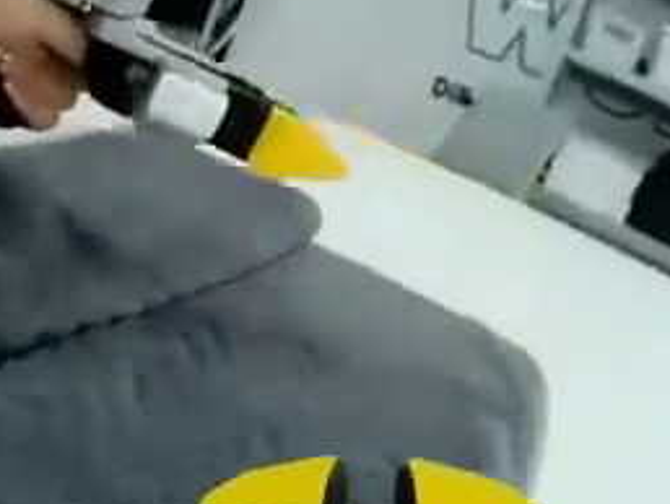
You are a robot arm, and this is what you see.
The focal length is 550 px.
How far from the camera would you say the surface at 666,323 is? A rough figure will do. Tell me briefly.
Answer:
Its depth is about 59 centimeters.
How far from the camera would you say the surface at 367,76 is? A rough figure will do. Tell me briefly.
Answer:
Its depth is about 279 centimeters.
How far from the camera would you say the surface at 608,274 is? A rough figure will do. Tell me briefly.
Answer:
Its depth is about 74 centimeters.
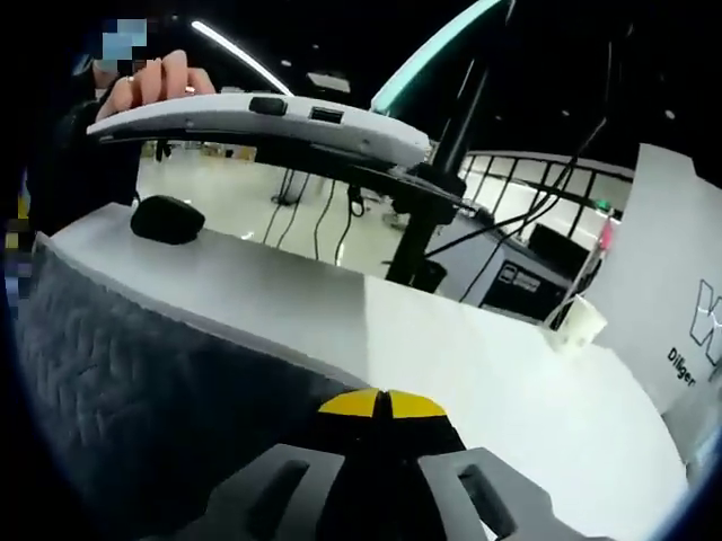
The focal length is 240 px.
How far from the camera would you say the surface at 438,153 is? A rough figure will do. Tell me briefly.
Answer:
Its depth is about 25 centimeters.
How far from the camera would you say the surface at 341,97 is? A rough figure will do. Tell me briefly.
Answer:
Its depth is about 412 centimeters.
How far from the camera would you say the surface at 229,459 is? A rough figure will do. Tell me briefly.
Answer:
Its depth is about 6 centimeters.
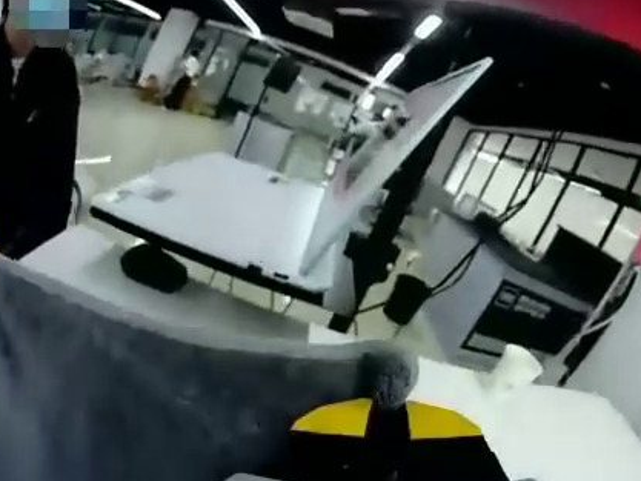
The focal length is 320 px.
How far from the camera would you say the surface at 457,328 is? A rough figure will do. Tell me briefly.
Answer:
Its depth is about 197 centimeters.
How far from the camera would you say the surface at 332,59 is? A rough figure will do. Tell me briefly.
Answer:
Its depth is about 496 centimeters.
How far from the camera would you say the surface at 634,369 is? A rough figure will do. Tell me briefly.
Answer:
Its depth is about 125 centimeters.
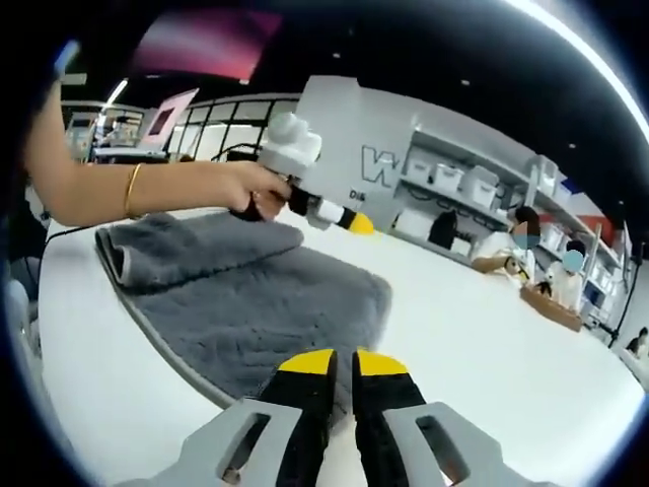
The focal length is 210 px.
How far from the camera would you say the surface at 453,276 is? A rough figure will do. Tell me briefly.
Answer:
Its depth is about 64 centimeters.
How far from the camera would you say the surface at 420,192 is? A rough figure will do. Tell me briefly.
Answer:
Its depth is about 252 centimeters.
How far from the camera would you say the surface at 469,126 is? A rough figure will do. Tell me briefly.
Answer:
Its depth is about 216 centimeters.
